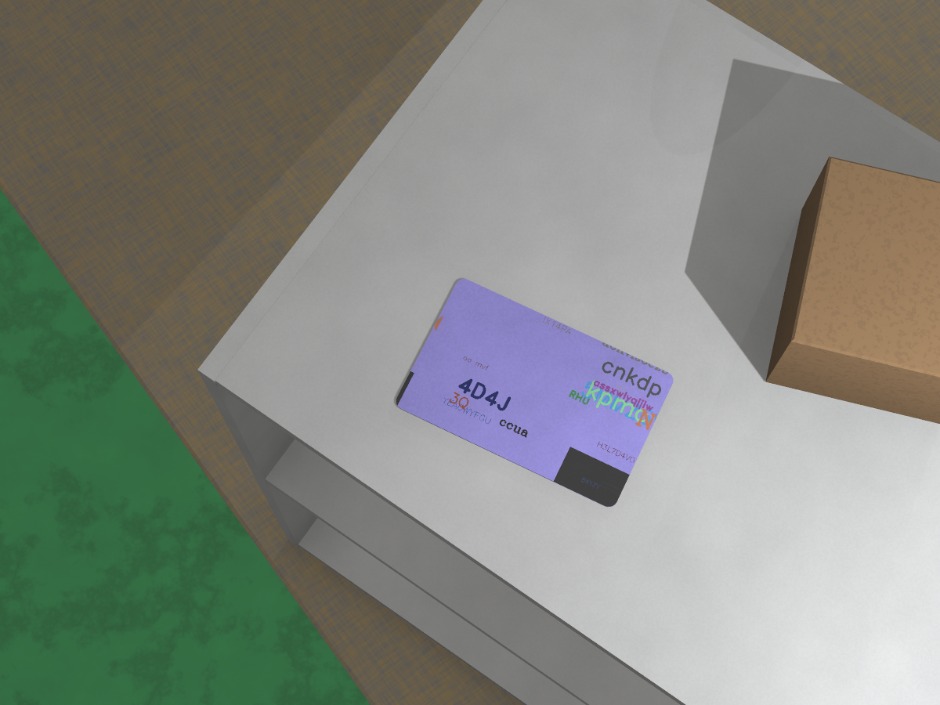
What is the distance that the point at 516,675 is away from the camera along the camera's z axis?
0.894 metres

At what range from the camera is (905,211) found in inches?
22.48

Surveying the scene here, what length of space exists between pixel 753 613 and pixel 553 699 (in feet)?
1.071

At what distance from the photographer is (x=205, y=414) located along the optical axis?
3.090ft

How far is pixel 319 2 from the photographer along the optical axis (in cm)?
101.6

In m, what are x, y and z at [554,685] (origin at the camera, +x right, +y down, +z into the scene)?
(0.044, 0.175, 0.892)

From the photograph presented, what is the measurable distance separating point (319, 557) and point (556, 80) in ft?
1.192

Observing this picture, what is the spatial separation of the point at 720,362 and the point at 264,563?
1.152 metres

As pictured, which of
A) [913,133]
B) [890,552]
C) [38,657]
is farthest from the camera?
[38,657]

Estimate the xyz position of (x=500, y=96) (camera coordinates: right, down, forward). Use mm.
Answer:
(12, -96, 638)

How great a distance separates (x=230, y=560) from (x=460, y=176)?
1.133 m

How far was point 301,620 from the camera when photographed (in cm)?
168.5

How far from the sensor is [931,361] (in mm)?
556

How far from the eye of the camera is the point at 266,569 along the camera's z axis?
66.91 inches

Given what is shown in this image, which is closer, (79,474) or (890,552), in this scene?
(890,552)

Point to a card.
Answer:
[535,392]

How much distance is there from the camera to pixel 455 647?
89.8 cm

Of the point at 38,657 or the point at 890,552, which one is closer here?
the point at 890,552
